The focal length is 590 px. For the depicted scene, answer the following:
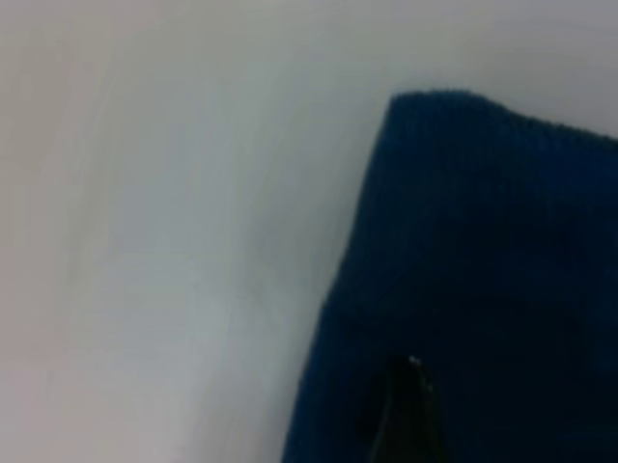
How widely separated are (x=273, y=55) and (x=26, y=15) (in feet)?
0.194

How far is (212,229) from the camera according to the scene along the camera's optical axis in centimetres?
14.1

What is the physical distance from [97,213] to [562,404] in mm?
120

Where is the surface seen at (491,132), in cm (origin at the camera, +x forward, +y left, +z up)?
(14.4, -4.6, 2.5)

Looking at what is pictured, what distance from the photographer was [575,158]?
0.144 metres

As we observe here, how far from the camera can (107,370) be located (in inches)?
5.40

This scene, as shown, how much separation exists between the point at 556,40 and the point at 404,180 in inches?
2.17

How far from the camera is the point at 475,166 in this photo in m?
0.143

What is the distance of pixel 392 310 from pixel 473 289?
0.066 ft

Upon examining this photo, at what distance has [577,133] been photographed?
14.5cm

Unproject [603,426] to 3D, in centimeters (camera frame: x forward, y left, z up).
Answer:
(14.2, -7.2, -4.6)

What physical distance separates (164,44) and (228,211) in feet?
0.142

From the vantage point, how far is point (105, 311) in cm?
13.8

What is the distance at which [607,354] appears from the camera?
0.470 feet

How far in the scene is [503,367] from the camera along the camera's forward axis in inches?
5.57

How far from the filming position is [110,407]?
0.137 m

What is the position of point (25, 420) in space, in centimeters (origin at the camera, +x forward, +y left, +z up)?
(13.5, 6.3, -4.2)

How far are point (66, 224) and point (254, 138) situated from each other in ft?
0.160
